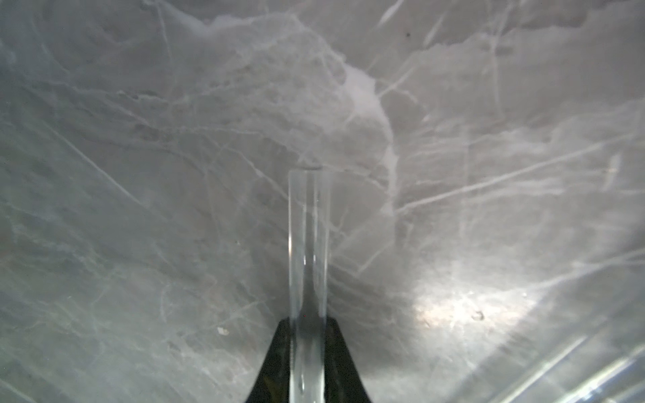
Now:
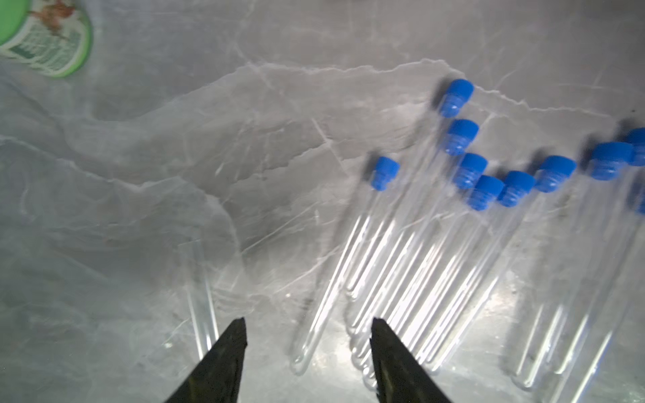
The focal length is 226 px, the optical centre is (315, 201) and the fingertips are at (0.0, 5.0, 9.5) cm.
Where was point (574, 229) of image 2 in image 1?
out of view
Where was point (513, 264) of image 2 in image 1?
out of view
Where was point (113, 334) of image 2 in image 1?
[135, 287]
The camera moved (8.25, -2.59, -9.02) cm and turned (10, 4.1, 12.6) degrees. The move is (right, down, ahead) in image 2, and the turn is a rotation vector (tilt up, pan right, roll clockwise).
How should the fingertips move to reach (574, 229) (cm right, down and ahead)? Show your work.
Match in image 1: out of view, so can't triangulate
Depth ≈ 15.0 cm
Right of the camera ≈ 17.3 cm
Down from the camera ≈ 1.7 cm
Offset = (right, down, depth) − fingertips = (17.3, 1.7, 15.0) − (0.0, 5.0, 9.5) = (17.3, -3.3, 5.5) cm
Would the fingertips close on that exact spot? no
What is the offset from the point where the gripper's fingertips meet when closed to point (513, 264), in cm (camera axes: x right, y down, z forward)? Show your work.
Match in image 1: out of view, so can't triangulate
Depth ≈ 15.4 cm
Right of the camera ≈ 13.5 cm
Down from the camera ≈ 4.0 cm
Offset = (right, down, depth) − fingertips = (13.5, 4.0, 15.4) − (0.0, 5.0, 9.5) = (13.5, -1.0, 5.9) cm
Would the fingertips close on that exact spot? no
